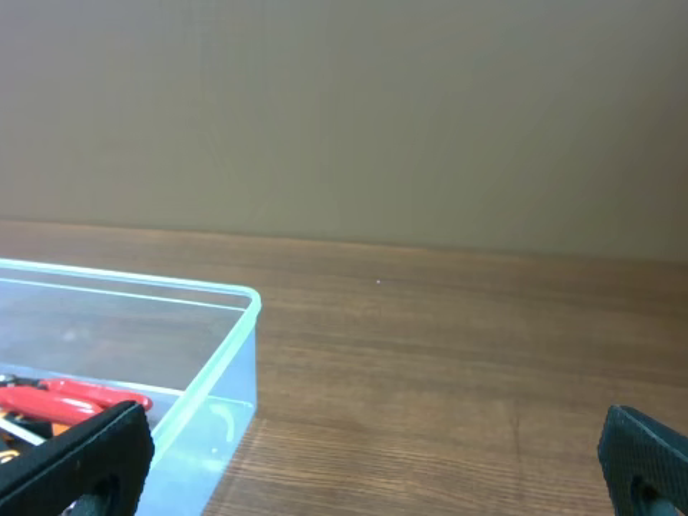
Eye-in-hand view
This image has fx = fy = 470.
Which side of the fingers is the red handle at [89, 392] on, and how far over?
a) left by 21 centimeters
b) right by 21 centimeters
Answer: a
left or right of the gripper, the red-handled cutter at [58, 400]?
a) left
b) right
Answer: a
